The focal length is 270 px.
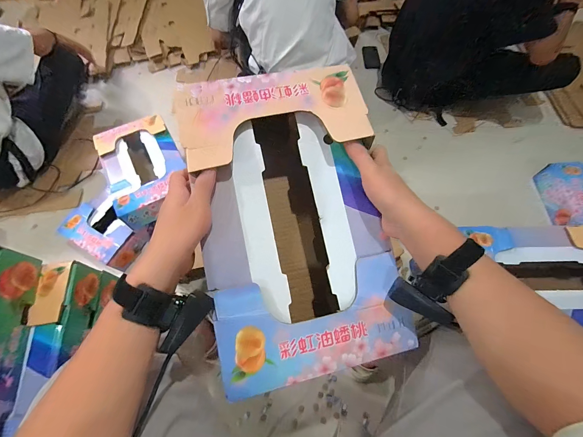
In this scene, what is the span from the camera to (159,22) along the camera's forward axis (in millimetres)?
1616

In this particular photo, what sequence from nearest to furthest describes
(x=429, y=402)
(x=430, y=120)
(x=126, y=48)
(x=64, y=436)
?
(x=64, y=436) → (x=429, y=402) → (x=430, y=120) → (x=126, y=48)

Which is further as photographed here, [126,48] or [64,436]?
[126,48]

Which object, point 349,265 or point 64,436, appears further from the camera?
point 349,265

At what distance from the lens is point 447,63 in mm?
1226

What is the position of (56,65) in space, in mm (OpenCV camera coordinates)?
(-1019, -664, 1159)

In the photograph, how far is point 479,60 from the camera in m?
1.195

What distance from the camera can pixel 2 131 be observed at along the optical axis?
101.9cm

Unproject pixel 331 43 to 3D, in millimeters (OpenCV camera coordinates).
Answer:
(151, -658, 1006)

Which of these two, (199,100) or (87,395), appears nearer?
(87,395)

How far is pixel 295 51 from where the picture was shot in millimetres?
958

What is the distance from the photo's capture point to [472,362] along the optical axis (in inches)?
11.86

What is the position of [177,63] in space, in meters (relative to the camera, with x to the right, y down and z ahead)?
(-0.653, -0.890, 1.537)

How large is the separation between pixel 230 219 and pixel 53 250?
1.057m

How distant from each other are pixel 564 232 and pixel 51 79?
1941mm

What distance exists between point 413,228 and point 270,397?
75.1 cm

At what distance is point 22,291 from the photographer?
0.521 m

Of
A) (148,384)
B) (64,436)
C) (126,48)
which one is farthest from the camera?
(126,48)

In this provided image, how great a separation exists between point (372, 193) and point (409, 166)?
3.285 feet

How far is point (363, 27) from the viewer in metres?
1.674

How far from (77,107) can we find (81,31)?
0.689 meters

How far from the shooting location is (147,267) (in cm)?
28.9

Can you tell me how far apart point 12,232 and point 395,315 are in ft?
4.729
